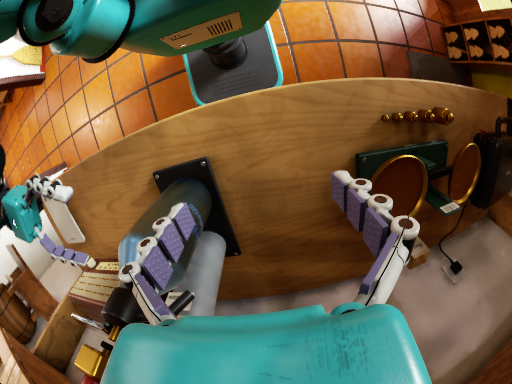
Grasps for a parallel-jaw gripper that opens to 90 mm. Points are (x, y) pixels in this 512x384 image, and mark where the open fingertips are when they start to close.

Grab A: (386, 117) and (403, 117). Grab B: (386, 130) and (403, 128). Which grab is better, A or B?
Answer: A

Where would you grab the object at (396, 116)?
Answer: [[389, 105], [397, 129]]

